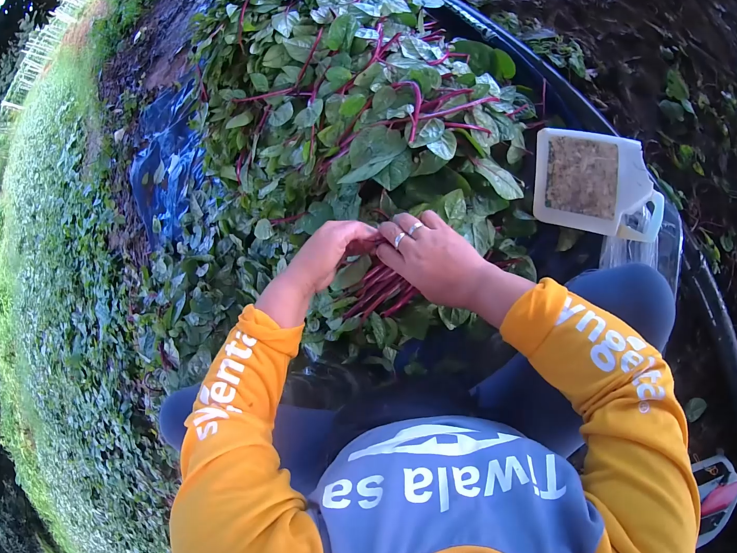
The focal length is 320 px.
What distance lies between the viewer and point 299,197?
628 mm

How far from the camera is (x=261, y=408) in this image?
346 mm

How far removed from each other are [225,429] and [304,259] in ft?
0.715

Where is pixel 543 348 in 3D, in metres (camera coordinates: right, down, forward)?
(0.188, 0.075, 0.298)

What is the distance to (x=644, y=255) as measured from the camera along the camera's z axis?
19.88 inches

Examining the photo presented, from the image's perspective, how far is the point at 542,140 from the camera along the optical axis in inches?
21.50

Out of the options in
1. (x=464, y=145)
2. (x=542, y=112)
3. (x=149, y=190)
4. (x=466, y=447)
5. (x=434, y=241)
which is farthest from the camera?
(x=149, y=190)

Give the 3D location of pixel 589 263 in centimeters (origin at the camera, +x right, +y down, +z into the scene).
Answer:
(49.6, -3.2, 59.2)

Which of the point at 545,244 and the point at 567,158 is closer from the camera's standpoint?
the point at 567,158

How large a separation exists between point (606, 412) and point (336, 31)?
2.309 ft

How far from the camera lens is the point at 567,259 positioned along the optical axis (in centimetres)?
61.0

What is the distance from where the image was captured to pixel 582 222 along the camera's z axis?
53.2 cm

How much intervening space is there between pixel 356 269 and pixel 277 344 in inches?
6.32

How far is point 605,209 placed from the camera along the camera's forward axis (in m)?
0.483

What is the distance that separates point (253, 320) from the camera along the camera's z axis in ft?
1.165

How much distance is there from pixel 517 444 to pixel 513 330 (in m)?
0.125

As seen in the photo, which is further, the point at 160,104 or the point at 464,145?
the point at 160,104

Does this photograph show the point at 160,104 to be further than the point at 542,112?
Yes

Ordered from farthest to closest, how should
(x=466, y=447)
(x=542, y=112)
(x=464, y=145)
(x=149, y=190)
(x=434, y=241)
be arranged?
(x=149, y=190)
(x=542, y=112)
(x=464, y=145)
(x=434, y=241)
(x=466, y=447)

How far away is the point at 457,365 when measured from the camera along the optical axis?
67.9 cm

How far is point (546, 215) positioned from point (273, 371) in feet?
1.906

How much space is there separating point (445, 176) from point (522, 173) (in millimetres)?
323

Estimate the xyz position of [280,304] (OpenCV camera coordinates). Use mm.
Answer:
(-103, 32, 364)
